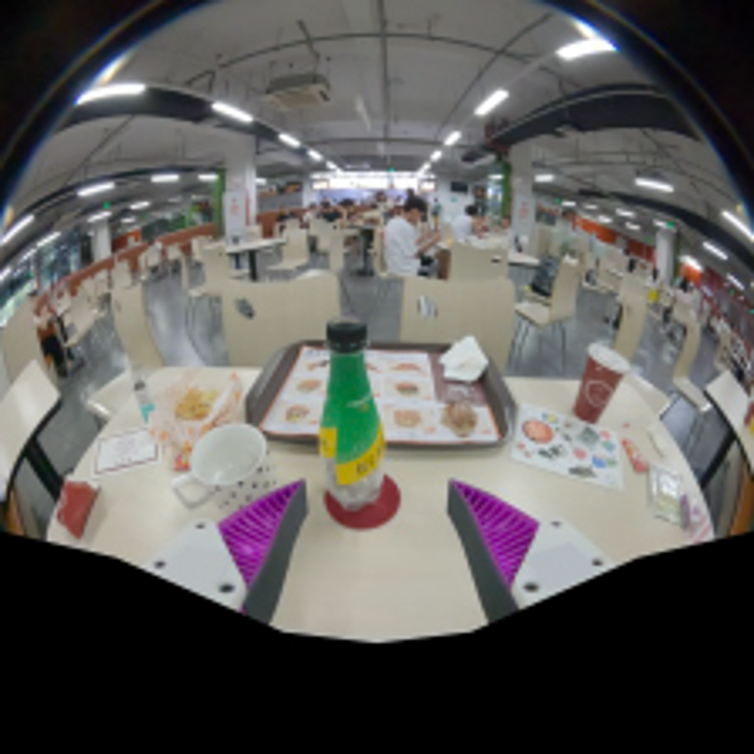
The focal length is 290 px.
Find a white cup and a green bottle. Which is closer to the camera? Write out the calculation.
White cup: at (237, 456), depth ~ 31.6 cm
Green bottle: at (355, 432), depth ~ 23.1 cm
Comparison: 23.1 < 31.6
Answer: green bottle
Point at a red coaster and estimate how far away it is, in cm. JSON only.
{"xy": [361, 506], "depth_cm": 30.4}
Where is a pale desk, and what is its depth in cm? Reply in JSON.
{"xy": [371, 580], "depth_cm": 23.7}
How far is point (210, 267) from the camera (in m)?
1.94
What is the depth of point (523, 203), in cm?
468.1
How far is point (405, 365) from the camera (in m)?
0.57
